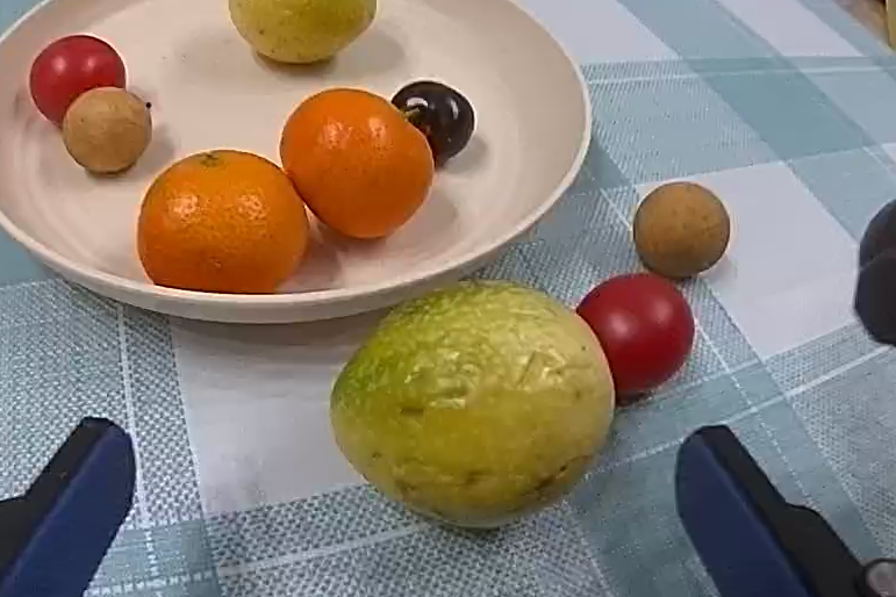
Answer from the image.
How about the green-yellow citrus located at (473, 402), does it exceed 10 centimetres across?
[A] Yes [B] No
B
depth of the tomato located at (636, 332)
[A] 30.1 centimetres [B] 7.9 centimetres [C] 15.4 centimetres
C
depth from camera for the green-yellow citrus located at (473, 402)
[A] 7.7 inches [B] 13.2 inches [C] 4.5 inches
C
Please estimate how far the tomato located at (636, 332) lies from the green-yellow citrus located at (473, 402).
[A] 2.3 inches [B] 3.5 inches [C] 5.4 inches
A
